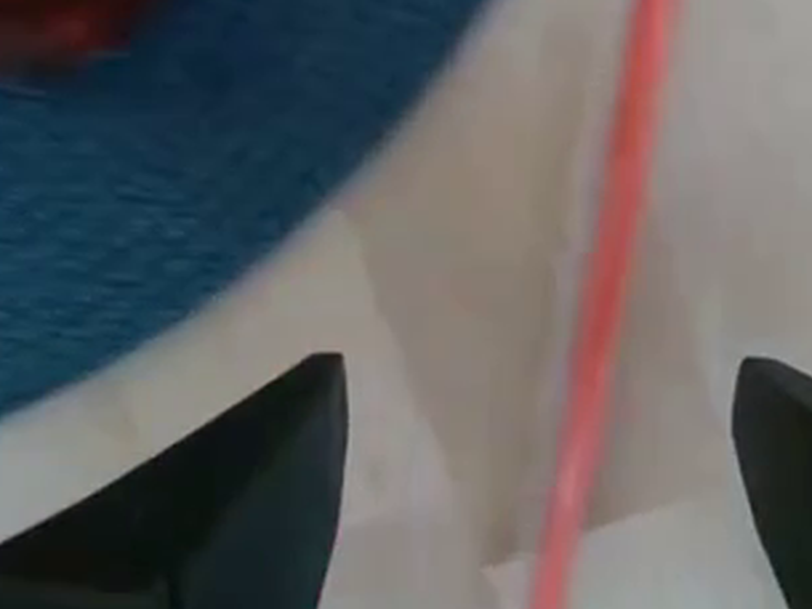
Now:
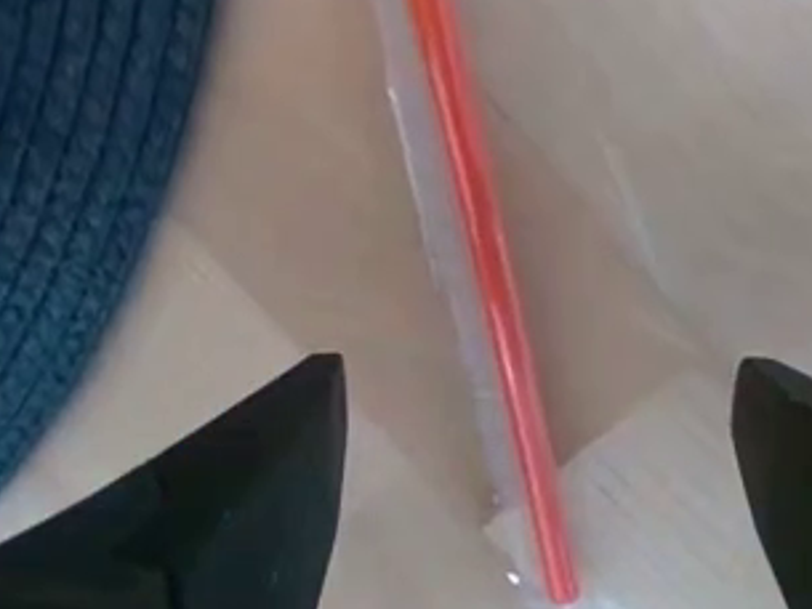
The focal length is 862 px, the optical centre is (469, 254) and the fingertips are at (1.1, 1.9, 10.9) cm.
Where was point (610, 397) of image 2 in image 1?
[652, 488]
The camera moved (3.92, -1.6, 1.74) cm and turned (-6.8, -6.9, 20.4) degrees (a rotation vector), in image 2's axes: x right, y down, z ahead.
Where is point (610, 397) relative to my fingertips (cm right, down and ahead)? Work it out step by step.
Same point in image 1: (652, 488)
Lens distortion: small
Without the rotation = (652, 488) rotated by (6.8, 6.9, -20.4) degrees = (811, 292)
Disparity in x = 811 - 610 = 201 px
Pixels from centre = 811 - 469 = 342 px
Depth = (focal length * move right - pixels from centre * move ahead) / disparity = (862 * 3.92 - 342 * 1.74) / 201 = (3379.04 - 595.08) / 201 = 2783.96 / 201 = 13.9 cm
Right of the camera = (x - centre x) * depth / focal length = (610 - 469) * 13.9 / 862 = 2.3 cm
Down from the camera = (y - centre y) * depth / focal length = (397 - 254) * 13.9 / 862 = 2.3 cm
From the fingertips = (right, down, depth) - fingertips = (2.3, 2.3, 13.9) - (1.1, 1.9, 10.9) = (1.2, 0.4, 3.0) cm
Between the fingers? no
